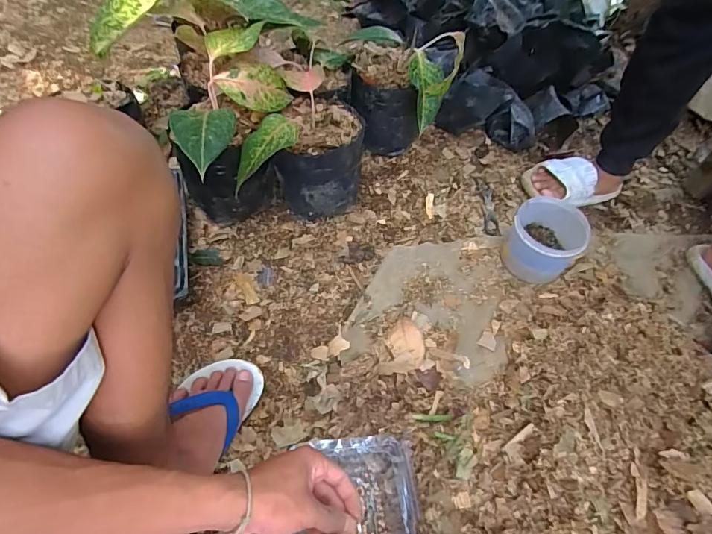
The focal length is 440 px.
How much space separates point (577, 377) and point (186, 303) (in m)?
0.625

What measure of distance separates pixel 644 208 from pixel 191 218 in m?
0.991

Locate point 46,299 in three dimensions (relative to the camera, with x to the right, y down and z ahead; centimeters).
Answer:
(-20.4, 2.1, 29.1)

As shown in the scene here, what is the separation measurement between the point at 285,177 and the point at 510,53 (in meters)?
0.640

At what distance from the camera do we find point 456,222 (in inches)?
34.28

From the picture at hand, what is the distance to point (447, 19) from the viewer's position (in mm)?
1094

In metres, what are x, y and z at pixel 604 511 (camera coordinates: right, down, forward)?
(0.297, 0.293, 0.528)

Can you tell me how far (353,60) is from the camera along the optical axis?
33.86 inches

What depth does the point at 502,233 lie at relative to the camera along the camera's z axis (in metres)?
0.875

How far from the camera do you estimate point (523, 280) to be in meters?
0.801

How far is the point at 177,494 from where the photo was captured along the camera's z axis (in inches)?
13.86

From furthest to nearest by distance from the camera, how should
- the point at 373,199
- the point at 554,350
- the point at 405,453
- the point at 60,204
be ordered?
1. the point at 373,199
2. the point at 554,350
3. the point at 405,453
4. the point at 60,204

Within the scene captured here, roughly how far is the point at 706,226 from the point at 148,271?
3.885ft

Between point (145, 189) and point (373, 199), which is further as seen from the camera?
point (373, 199)

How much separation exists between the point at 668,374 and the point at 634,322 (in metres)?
0.092

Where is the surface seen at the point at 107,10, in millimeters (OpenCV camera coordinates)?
(-473, -488, 840)

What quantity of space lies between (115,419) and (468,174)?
0.793 m

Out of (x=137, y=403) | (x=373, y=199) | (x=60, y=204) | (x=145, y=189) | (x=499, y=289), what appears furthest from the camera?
(x=373, y=199)

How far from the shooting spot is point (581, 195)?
0.953 m

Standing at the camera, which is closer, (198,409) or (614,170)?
(198,409)

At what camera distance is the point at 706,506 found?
1.669 feet

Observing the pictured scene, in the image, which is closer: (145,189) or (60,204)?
(60,204)

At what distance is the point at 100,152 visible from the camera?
0.282 meters
